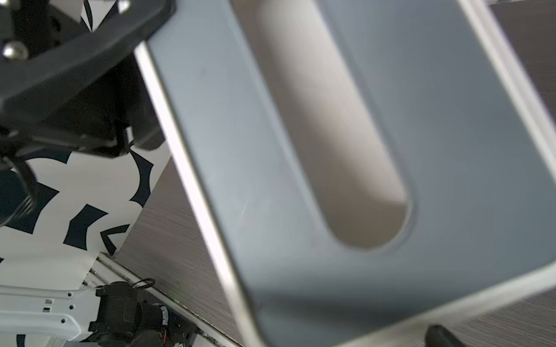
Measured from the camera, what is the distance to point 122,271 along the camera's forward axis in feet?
2.325

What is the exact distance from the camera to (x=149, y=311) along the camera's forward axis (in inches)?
22.10

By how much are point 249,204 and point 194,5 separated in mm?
78

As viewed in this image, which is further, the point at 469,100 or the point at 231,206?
the point at 231,206

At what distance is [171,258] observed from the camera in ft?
2.157

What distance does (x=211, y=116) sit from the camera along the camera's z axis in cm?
11.5

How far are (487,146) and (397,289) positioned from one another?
0.170 ft

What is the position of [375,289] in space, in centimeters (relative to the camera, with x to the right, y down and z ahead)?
(3.3, 3.7, 9.7)

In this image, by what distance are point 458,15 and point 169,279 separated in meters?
0.665

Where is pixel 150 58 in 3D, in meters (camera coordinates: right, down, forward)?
(-0.051, -0.043, 0.123)

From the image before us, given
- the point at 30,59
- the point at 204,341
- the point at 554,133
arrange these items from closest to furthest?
the point at 554,133, the point at 30,59, the point at 204,341

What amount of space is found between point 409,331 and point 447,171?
0.050 meters

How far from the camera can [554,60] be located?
429 mm

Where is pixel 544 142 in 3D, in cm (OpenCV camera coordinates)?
(8.1, -0.9, 8.4)

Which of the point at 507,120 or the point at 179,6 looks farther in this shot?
the point at 179,6

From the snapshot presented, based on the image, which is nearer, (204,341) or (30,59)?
(30,59)

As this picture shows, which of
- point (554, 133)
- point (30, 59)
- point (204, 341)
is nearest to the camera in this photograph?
point (554, 133)

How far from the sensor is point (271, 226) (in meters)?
0.109

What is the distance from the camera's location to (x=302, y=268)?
0.105 m

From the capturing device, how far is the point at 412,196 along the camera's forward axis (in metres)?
0.096

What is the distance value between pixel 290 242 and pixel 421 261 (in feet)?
0.146

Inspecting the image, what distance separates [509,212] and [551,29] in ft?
1.885

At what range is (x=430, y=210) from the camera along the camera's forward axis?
3.69 inches
